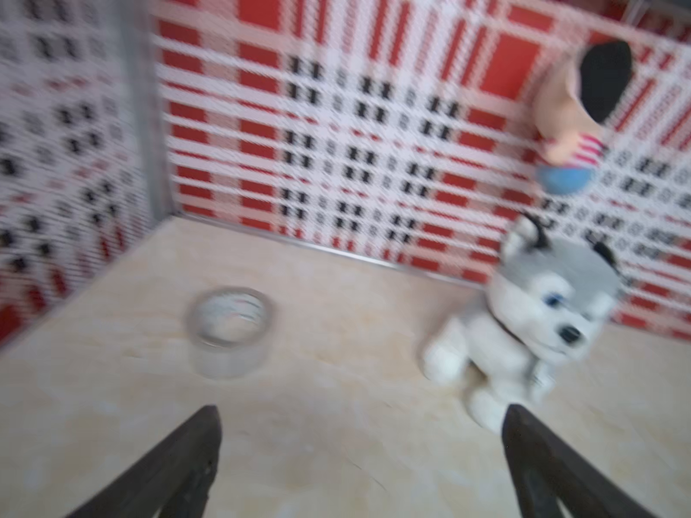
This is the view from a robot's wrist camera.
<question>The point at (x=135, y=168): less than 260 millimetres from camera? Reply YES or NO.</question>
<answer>NO.</answer>
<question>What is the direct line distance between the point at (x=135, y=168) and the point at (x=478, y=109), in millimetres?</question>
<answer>Around 561 millimetres.</answer>
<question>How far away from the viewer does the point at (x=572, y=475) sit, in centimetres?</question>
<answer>Roughly 6.2 centimetres.</answer>
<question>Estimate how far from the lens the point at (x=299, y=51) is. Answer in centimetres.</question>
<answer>It's roughly 42.5 centimetres from the lens.</answer>
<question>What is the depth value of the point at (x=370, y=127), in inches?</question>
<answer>Estimated at 18.7 inches.</answer>
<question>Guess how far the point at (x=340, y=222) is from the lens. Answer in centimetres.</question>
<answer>That's 58.1 centimetres.</answer>
